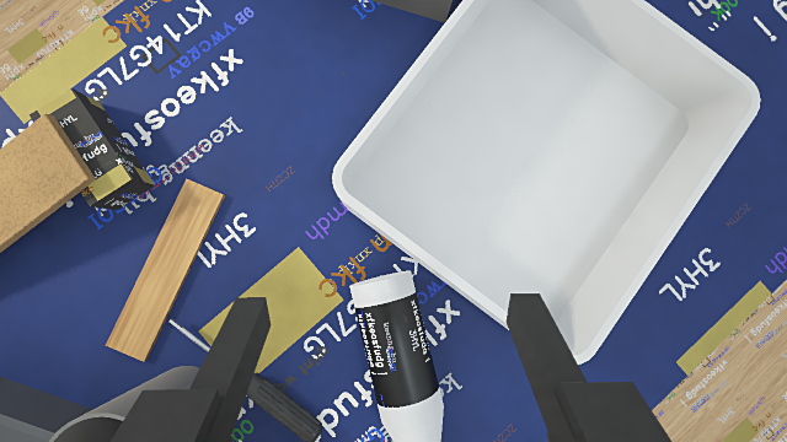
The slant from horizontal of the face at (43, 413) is 90°.
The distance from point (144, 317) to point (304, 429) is 14.3 centimeters.
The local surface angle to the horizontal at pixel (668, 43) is 90°.
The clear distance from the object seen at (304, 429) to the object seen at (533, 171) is 13.4 centimeters.
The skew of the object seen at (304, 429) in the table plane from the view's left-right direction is 38°.
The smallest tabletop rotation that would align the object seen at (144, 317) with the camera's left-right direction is 67°.
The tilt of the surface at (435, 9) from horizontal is 90°.
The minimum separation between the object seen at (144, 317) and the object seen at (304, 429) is 0.7 centimeters.
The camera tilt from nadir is 5°.
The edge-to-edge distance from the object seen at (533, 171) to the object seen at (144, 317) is 8.8 centimeters.
